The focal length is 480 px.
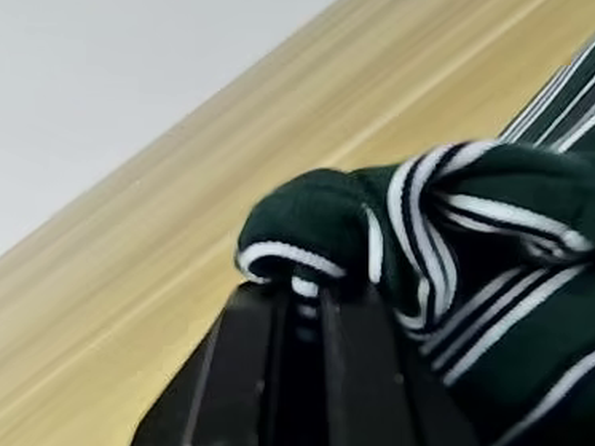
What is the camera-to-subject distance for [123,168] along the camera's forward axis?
0.560m

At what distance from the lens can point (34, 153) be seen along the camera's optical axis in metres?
0.524

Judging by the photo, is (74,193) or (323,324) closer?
(323,324)

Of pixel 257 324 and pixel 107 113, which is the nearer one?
pixel 257 324

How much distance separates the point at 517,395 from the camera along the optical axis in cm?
11.0

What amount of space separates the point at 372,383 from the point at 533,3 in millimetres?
311

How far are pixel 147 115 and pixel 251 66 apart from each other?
131 millimetres

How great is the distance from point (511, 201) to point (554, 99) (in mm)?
118

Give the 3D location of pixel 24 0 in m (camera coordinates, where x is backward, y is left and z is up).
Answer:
(-0.471, 0.265, 0.216)

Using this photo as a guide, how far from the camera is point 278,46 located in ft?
1.849

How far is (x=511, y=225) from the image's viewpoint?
0.329 feet

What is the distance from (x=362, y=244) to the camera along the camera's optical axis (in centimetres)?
8.3

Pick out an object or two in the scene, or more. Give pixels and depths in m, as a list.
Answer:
- bunched hem (418, 228): 0.091 m

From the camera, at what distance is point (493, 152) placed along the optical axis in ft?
0.320

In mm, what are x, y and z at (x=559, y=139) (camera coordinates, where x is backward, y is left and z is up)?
(-170, -92, 29)

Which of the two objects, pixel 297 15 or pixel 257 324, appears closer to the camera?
pixel 257 324

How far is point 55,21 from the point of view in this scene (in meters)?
0.485

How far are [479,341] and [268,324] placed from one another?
68mm
